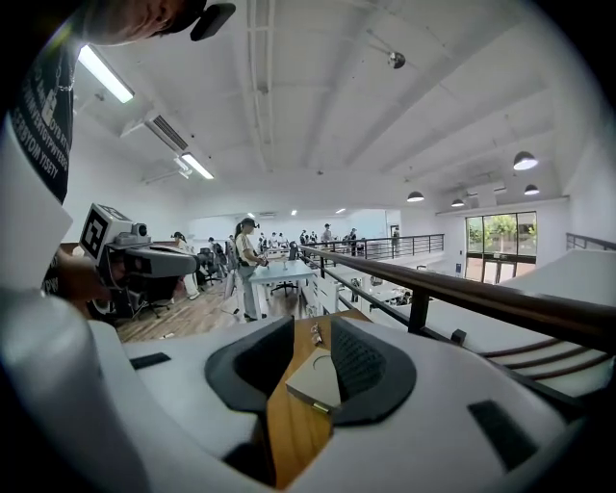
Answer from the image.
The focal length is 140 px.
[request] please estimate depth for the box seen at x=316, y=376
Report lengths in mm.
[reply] I'd say 337 mm.
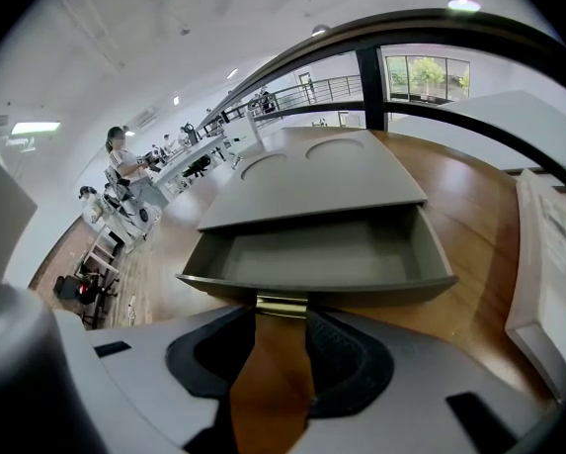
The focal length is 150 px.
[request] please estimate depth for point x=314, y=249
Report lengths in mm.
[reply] I'd say 153 mm.
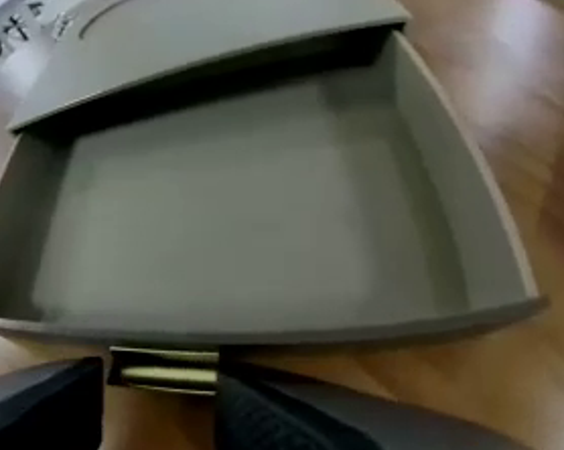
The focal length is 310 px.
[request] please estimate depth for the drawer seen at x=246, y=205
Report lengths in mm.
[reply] I'd say 144 mm.
